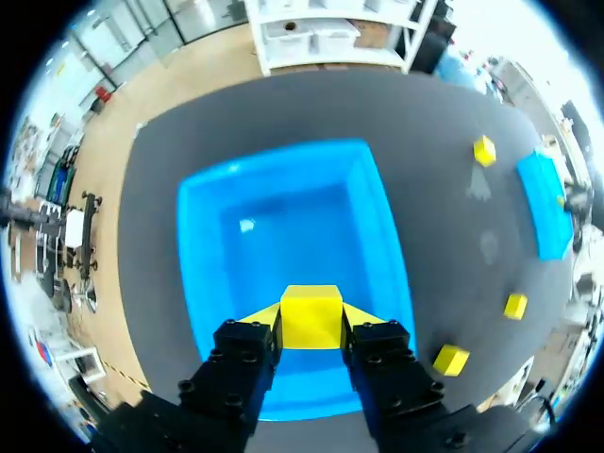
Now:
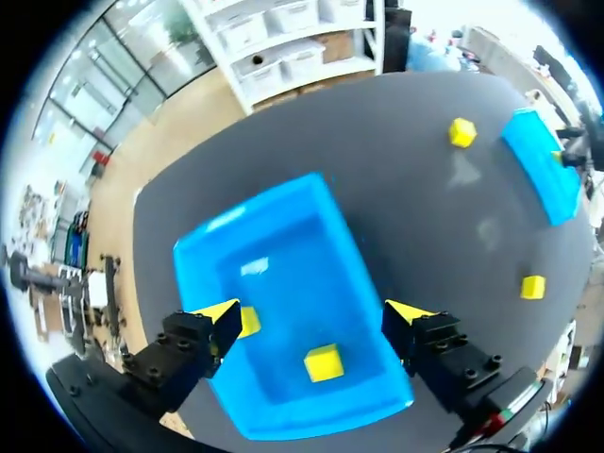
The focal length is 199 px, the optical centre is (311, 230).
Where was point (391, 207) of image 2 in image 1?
[409, 196]
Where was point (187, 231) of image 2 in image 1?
[189, 173]
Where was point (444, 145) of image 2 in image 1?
[465, 158]
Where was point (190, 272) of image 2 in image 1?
[191, 215]
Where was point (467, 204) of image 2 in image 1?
[473, 215]
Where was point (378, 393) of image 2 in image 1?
hidden
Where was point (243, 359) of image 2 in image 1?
hidden
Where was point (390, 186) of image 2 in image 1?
[411, 177]
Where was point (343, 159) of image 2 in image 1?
[372, 139]
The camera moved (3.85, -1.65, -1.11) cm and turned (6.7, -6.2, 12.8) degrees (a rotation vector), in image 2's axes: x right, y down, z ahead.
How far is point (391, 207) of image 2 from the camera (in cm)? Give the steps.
Match in image 1: (409, 196)
Lens distortion: too large to triangulate
Depth by eye ≈ 22.4 cm
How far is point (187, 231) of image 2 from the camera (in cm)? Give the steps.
Match in image 1: (189, 173)
Lens distortion: too large to triangulate
Depth by eye ≈ 26.3 cm
